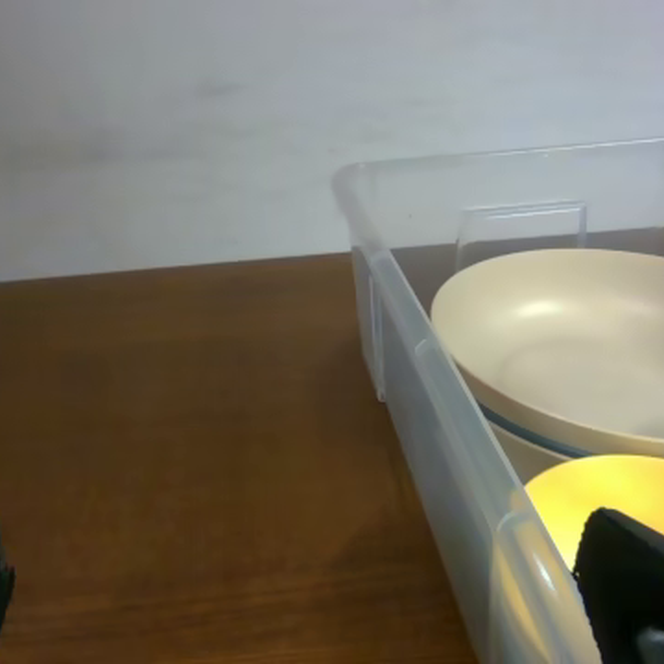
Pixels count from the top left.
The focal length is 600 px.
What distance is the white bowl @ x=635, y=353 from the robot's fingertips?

36 cm

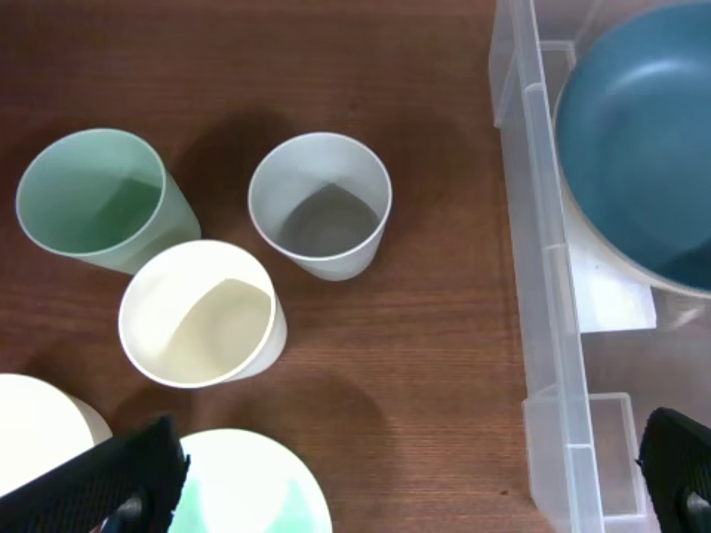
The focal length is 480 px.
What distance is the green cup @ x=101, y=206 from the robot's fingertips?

30 cm

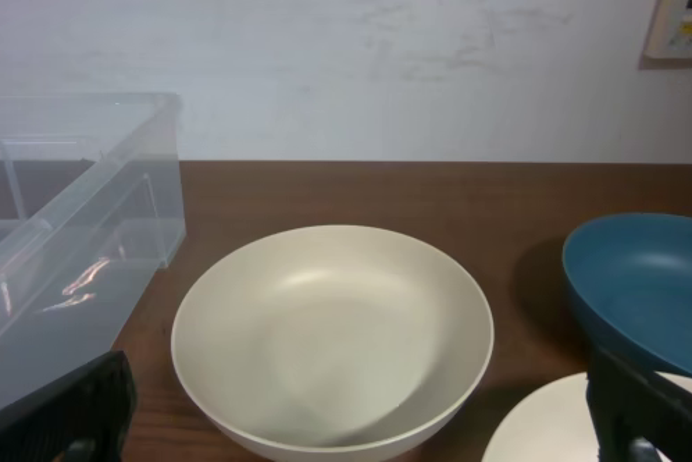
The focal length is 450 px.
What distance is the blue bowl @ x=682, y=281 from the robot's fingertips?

41 cm

